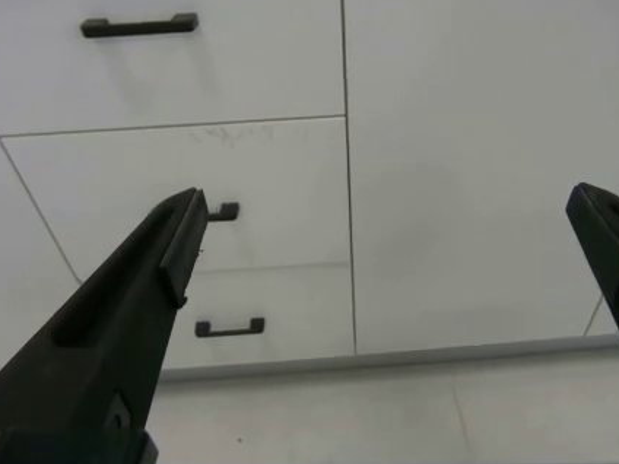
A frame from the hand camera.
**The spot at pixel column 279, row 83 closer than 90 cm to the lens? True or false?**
true

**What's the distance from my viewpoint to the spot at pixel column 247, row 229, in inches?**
24.2 in

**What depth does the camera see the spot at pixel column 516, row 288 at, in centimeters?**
67.9 cm

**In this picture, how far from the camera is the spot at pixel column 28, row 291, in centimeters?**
70.2 cm

